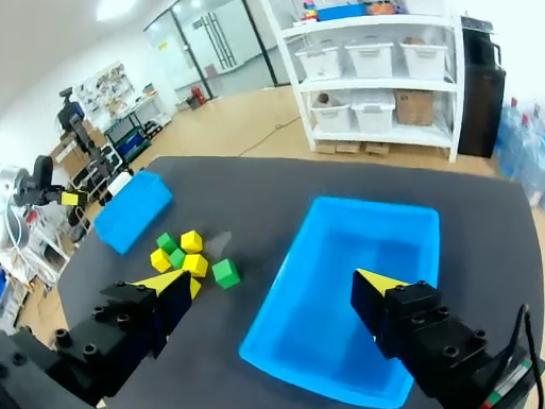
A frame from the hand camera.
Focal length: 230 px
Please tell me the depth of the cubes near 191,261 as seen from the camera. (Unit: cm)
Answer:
About 35.9 cm.
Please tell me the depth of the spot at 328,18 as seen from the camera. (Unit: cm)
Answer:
About 95.0 cm.
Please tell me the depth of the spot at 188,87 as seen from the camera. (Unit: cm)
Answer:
About 375.4 cm.
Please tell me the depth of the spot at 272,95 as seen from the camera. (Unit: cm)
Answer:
About 296.0 cm.
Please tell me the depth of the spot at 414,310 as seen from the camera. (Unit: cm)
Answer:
About 6.4 cm.
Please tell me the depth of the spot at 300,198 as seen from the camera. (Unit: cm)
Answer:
About 42.1 cm.
